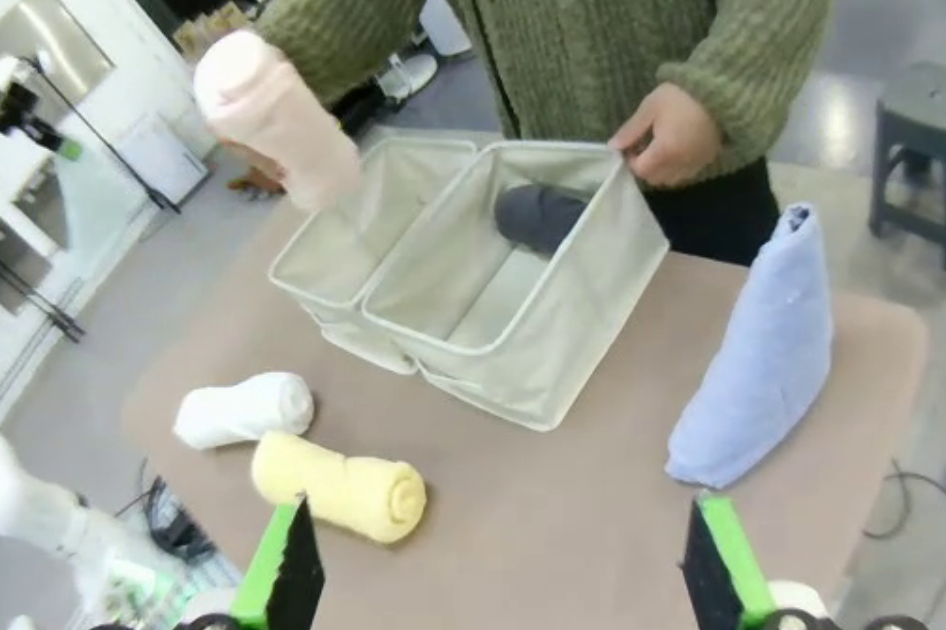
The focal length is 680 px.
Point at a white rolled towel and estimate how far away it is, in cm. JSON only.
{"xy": [241, 409], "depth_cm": 85.5}
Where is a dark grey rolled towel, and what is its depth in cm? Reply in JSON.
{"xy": [538, 211], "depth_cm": 80.7}
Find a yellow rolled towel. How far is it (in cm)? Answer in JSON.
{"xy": [337, 489], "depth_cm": 69.9}
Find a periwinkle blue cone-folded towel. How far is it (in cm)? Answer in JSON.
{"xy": [753, 356], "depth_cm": 52.5}
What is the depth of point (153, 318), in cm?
332.1
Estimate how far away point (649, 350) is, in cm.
71.1
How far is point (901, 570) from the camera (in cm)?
117.7
